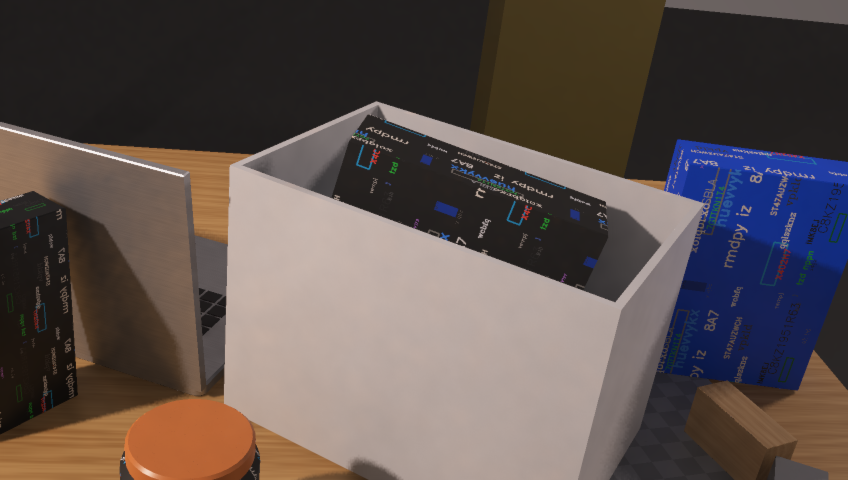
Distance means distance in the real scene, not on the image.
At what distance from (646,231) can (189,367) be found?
15.28 inches

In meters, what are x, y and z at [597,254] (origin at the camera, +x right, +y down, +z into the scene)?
(0.126, 0.011, 0.676)

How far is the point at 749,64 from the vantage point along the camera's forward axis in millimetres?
4385

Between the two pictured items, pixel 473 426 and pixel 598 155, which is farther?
pixel 598 155

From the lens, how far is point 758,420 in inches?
30.16

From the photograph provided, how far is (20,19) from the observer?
3646 mm

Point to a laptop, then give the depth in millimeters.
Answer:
(129,258), 721 millimeters

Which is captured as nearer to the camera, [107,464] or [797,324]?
[107,464]

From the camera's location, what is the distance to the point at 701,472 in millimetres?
774

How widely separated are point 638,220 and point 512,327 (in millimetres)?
195

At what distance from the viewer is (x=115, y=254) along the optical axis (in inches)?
28.51

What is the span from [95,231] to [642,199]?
42.8 cm

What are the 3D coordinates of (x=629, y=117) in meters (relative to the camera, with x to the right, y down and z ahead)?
(0.506, -0.302, 2.287)

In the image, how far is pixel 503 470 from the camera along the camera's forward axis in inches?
25.49

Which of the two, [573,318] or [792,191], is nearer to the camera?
[573,318]

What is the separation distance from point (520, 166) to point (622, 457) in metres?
0.26

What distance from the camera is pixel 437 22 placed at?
438.0 centimetres

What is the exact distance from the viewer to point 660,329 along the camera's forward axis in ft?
2.39
